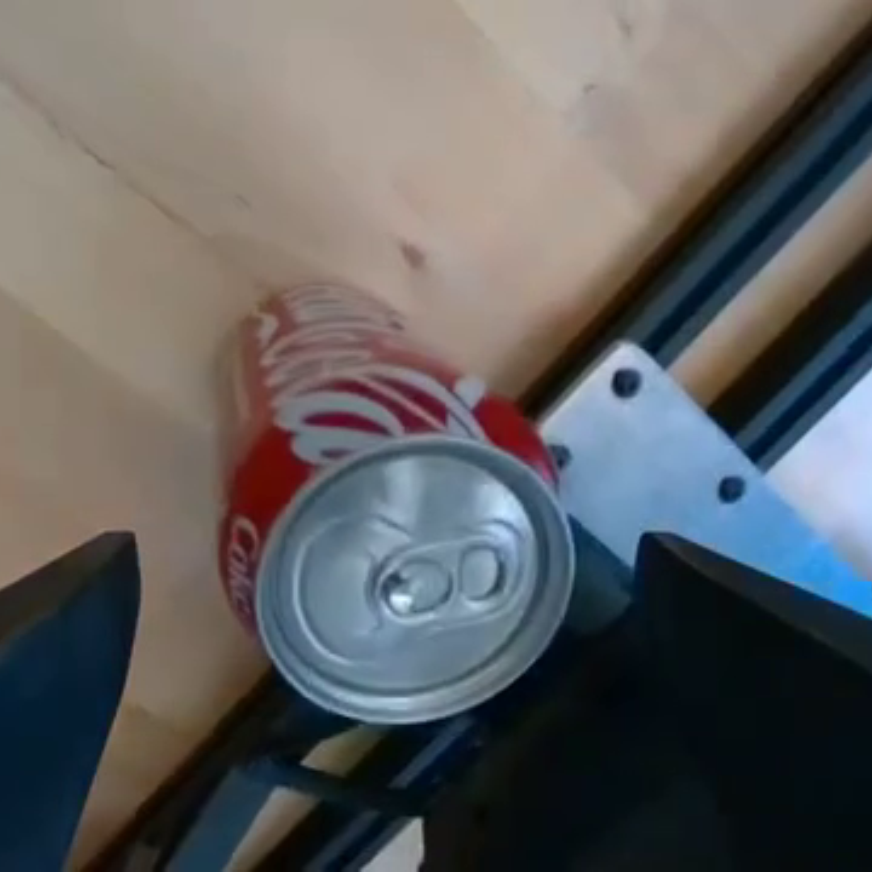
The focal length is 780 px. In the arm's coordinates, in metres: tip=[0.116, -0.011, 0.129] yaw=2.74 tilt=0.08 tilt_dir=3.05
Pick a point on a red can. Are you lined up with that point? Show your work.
Red can: pixel (400, 570)
Where the gripper would land: (386, 515)
Offset right in the image ≈ 0.003 m
Offset up in the image ≈ -0.010 m
Image right, in the arm's axes = (cos(yaw), sin(yaw)) = (cos(2.74), sin(2.74)) = (-0.920, 0.391)
Image up, in the arm's axes = (-sin(yaw), cos(yaw)) = (-0.391, -0.920)
Move = offset right × image right + offset up × image up = 0.003 × (-0.920, 0.391) + (-0.010) × (-0.391, -0.920) = (0.001, 0.010) m
Goal = tip + move = (0.116, -0.011) + (0.001, 0.010) = (0.117, -0.001) m
Distance to move = √(0.001² + 0.010²) = 0.010 m
Lined up (within 0.02 m)? 0.010 < 0.02, so yes
